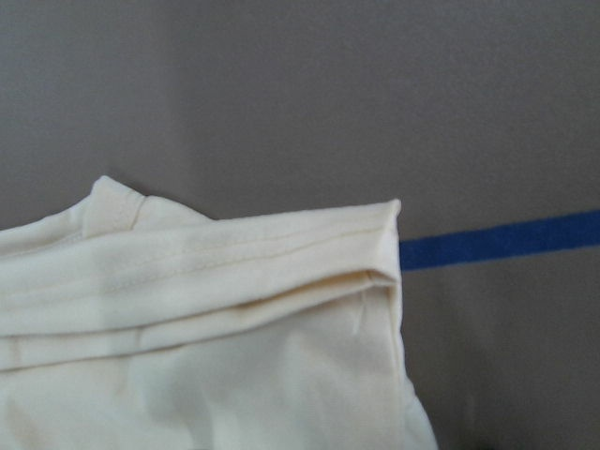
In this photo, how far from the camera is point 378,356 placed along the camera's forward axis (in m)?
0.136

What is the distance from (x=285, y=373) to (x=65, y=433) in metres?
0.101

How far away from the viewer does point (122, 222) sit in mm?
162

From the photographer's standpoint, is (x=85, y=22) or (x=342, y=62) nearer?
(x=342, y=62)

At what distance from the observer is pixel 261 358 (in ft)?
0.476

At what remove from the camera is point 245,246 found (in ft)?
0.478

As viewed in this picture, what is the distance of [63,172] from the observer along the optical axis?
0.599ft

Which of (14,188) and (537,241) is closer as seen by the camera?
(537,241)

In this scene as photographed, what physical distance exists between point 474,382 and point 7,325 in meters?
0.181

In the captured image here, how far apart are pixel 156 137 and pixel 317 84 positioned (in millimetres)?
66

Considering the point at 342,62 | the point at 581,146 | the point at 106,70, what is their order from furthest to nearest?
the point at 106,70
the point at 342,62
the point at 581,146

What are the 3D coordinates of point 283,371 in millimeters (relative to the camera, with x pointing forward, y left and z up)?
(143, 6, -49)

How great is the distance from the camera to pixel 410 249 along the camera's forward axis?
0.139 m

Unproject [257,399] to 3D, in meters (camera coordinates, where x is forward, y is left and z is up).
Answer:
(0.148, 0.015, -0.060)

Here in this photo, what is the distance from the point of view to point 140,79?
168 millimetres

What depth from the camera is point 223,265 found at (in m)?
0.145

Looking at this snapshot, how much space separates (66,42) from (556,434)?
0.742 ft

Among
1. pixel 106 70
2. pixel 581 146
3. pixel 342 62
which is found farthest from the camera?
pixel 106 70

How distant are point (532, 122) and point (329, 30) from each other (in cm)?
6.9

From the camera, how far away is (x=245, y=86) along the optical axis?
154 millimetres

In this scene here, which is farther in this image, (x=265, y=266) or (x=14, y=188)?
(x=14, y=188)

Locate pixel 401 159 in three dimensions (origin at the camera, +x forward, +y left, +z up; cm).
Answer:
(13.8, -3.2, 2.0)

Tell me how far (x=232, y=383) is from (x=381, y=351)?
2.07 inches
